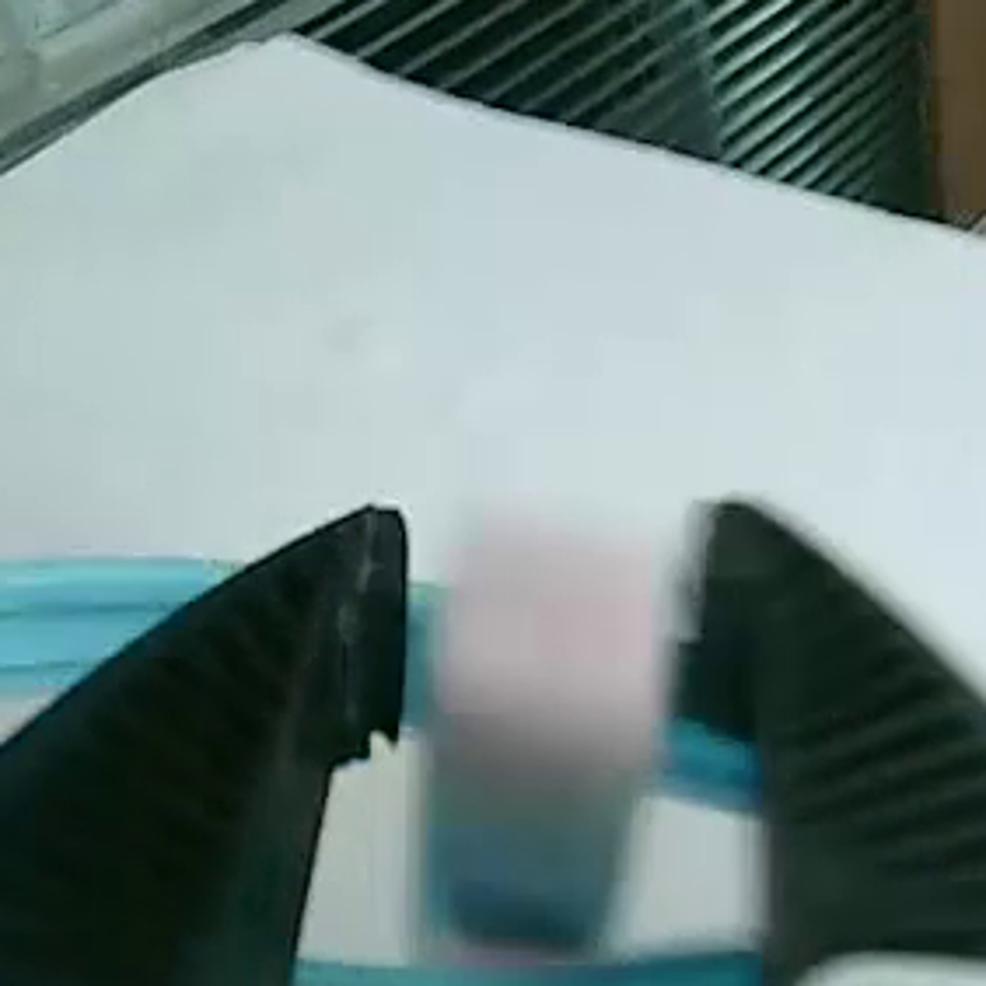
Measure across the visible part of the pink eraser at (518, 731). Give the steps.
Real span ≈ 1.9 cm
Edges: (435, 723), (658, 747)
Apparent span = sqrt((658 - 435)^2 + (747 - 723)^2) = 224 px
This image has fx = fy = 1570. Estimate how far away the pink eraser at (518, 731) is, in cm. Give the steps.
Distance from the camera = focal length * real span / apparent span = 1570 * 1.9 / 224 = 13.3 cm
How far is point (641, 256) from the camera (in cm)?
49.8
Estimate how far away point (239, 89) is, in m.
0.628
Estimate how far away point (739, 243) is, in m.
0.498
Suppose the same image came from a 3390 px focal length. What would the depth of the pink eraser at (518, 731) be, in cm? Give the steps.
Distance from the camera = focal length * real span / apparent span = 3390 * 1.9 / 224 = 28.8 cm
